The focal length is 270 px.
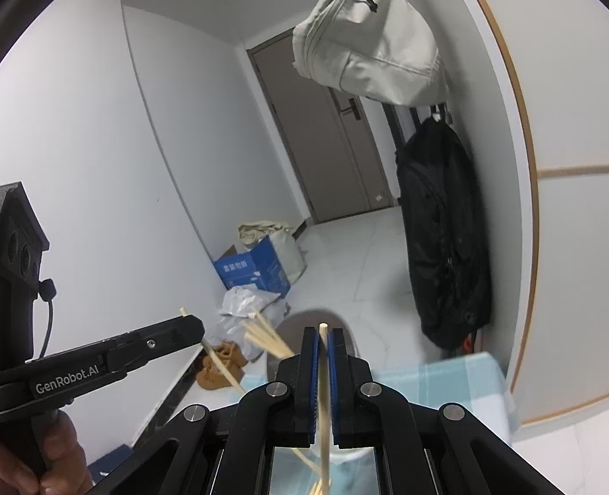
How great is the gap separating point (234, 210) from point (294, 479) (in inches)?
68.60

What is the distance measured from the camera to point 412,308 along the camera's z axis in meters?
1.095

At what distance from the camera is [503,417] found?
210 mm

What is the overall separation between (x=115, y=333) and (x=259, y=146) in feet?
6.364

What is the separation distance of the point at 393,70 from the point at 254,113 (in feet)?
7.690

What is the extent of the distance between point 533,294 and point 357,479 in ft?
1.059

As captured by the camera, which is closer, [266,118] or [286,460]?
[286,460]

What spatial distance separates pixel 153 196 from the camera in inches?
48.38

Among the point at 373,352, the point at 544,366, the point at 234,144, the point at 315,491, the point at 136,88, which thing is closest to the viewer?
the point at 315,491

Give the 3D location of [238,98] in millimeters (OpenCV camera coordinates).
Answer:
(-613, -1354, 2108)

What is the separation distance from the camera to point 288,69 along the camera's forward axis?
2194mm

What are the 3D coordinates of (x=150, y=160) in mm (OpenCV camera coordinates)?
(-840, -484, 1228)

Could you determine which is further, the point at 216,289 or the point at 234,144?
the point at 234,144

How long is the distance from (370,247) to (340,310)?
2.239 ft

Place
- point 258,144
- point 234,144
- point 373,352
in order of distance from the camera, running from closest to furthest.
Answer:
point 373,352, point 234,144, point 258,144

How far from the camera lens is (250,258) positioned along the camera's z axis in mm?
1427

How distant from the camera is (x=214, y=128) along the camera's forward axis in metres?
1.764

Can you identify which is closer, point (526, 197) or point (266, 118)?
point (526, 197)

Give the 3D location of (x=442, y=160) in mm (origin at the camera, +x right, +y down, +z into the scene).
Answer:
(220, -147, 378)

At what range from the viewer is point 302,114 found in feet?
7.808

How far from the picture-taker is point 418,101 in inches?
12.23

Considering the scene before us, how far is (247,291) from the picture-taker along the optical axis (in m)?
1.430

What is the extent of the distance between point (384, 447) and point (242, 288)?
57.86 inches
